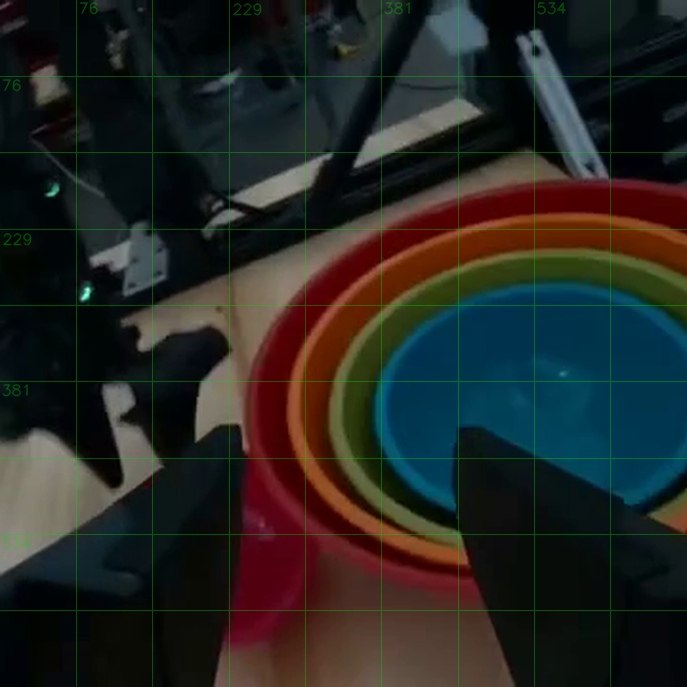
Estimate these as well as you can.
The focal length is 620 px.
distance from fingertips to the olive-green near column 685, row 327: 10.0in.
